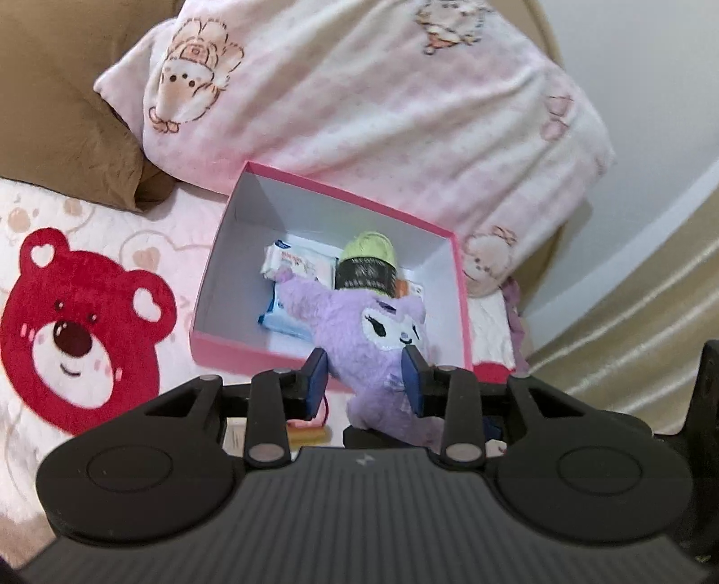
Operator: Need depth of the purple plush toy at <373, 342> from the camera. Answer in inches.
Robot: Approximately 5.9in.
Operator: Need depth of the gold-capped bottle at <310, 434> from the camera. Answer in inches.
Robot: Approximately 12.7in.
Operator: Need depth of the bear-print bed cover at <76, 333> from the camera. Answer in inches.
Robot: Approximately 10.2in.
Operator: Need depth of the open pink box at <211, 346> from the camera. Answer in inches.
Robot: Approximately 9.9in.
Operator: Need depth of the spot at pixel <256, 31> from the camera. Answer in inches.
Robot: Approximately 10.2in.
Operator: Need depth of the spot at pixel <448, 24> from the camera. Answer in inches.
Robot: Approximately 11.1in.
